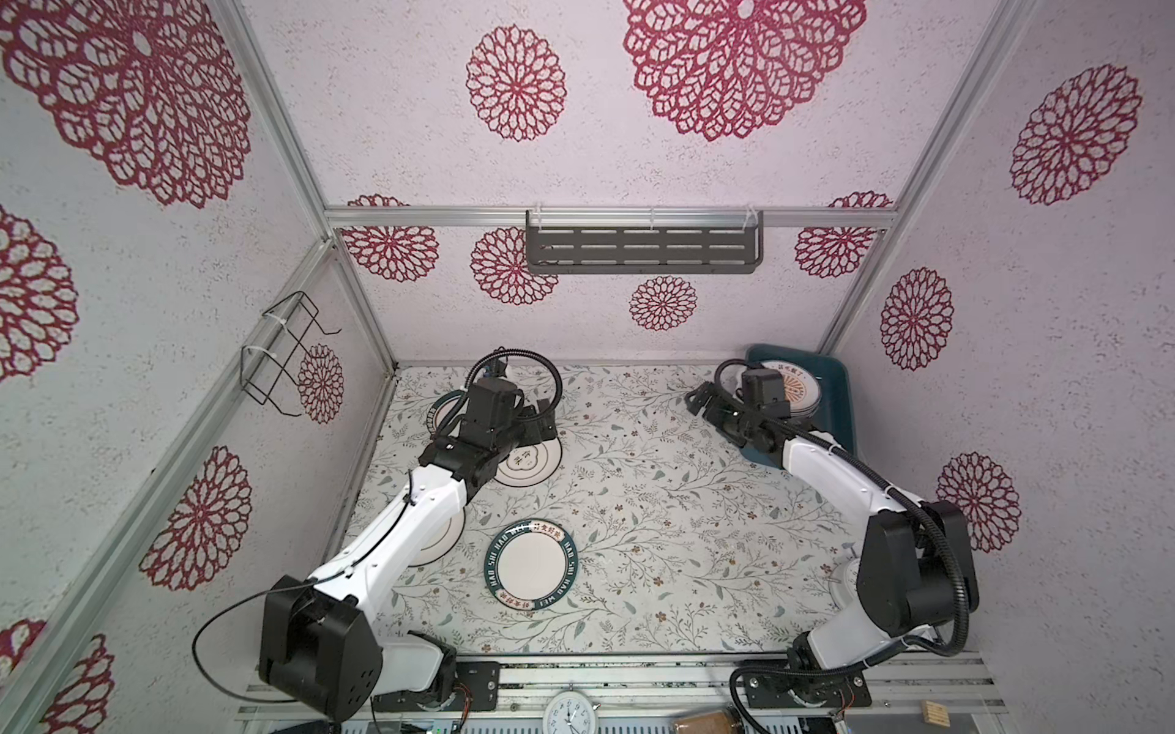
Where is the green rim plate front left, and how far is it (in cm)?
(530, 551), 90.7 cm
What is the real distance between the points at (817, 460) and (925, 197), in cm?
69.2
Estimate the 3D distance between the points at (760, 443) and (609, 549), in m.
0.39
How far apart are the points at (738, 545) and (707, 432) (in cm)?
28.7
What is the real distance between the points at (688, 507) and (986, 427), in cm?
53.6
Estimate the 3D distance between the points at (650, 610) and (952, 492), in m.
0.60
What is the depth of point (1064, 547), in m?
0.65
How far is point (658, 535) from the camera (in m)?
0.93
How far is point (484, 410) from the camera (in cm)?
60.5
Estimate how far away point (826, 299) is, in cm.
114.3
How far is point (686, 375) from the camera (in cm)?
123.2
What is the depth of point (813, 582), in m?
0.87
